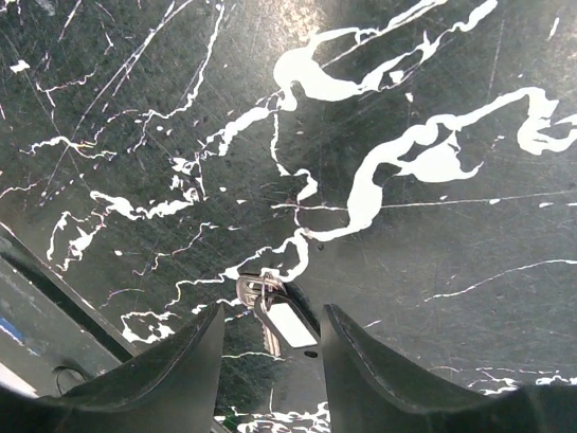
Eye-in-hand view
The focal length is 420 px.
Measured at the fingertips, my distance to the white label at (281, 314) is 4 cm.
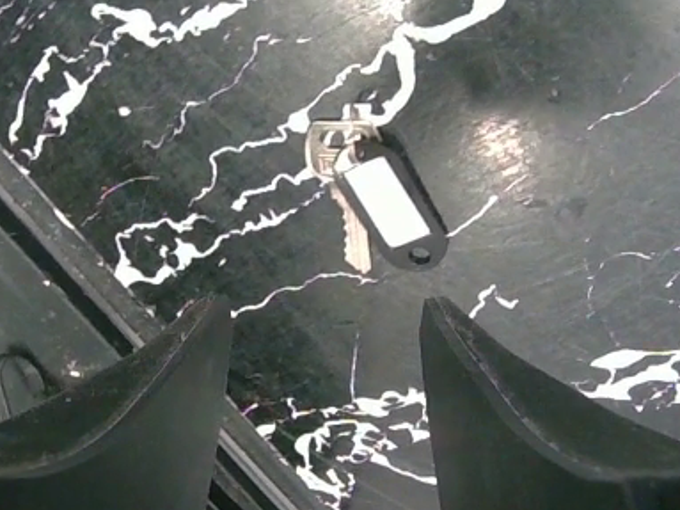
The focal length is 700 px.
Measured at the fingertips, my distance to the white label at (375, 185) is 7 cm.
